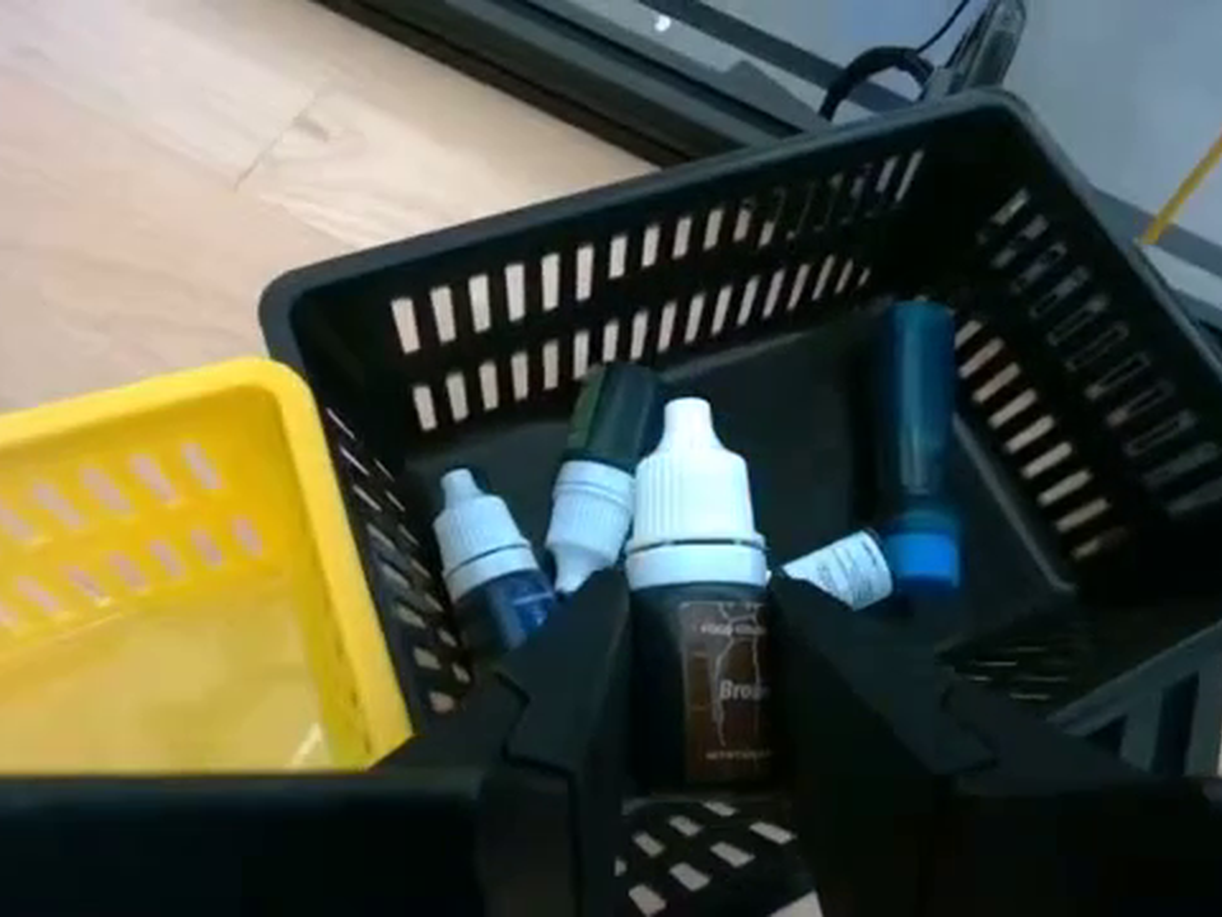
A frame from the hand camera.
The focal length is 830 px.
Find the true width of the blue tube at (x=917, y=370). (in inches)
0.6 in

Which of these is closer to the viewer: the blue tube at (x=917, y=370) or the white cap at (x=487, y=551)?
the white cap

